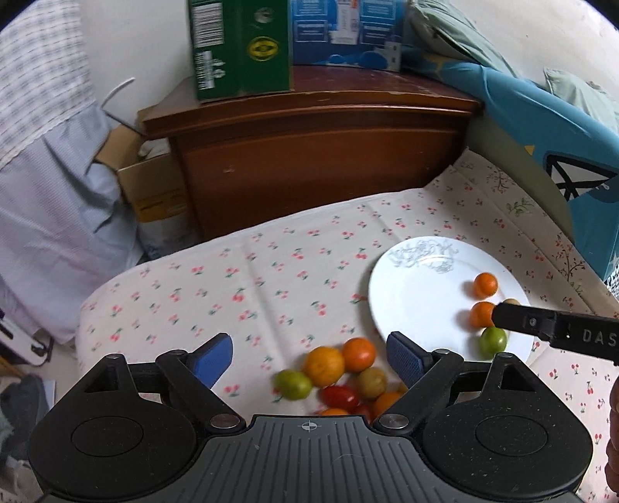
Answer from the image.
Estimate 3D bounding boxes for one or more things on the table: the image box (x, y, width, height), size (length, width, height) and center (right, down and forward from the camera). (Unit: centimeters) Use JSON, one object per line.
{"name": "red fruit", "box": [319, 385, 40, 27], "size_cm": [3.0, 2.2, 1.7], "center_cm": [2.5, 12.5, 22.2]}

